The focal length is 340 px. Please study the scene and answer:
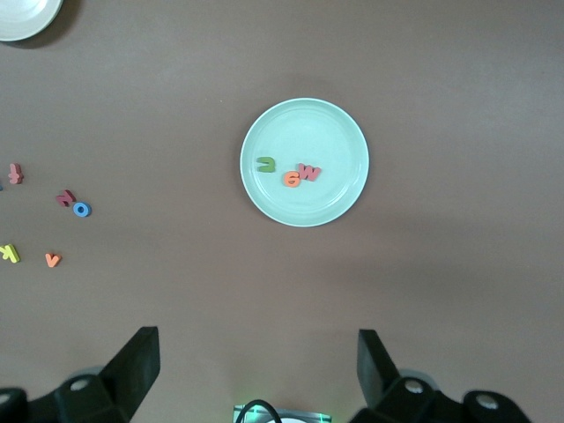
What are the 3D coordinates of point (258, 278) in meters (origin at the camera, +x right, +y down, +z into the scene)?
(-0.045, 0.117, 0.605)

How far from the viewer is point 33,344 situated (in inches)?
25.53

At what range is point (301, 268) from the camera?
598 mm

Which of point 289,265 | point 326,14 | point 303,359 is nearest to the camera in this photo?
point 326,14

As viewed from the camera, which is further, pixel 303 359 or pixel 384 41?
pixel 303 359

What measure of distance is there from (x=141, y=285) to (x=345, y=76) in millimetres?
497

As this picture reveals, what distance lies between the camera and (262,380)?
0.660m

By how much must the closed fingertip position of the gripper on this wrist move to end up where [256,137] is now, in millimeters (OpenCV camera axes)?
(-33, -175, 362)

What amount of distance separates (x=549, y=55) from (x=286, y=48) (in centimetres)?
39.2

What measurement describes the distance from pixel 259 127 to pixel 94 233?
342 mm

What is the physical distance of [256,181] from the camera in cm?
55.0

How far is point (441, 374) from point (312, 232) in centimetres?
38.3

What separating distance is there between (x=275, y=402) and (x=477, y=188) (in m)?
0.547

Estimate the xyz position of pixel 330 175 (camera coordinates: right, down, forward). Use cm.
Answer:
(7.4, -6.0, 55.1)

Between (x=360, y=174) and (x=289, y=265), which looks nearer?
(x=360, y=174)

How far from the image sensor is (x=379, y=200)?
0.564 m

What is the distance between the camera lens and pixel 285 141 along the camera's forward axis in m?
0.539

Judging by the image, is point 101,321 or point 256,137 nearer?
point 256,137

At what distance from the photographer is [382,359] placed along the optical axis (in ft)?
0.395

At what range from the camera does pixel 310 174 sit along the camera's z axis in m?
0.549

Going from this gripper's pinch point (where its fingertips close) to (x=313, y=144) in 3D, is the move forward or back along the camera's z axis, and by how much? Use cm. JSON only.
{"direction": "forward", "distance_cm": 37.5}

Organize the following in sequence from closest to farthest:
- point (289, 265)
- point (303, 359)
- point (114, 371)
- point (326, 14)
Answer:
1. point (114, 371)
2. point (326, 14)
3. point (289, 265)
4. point (303, 359)

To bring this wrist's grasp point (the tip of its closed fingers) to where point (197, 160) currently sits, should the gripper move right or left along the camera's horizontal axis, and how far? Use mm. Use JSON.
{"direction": "left", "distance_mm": 129}

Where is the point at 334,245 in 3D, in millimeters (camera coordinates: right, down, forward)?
(86, 56, 586)

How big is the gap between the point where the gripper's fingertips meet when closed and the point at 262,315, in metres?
0.477

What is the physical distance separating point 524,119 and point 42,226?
2.675ft

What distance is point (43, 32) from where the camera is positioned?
1.664ft
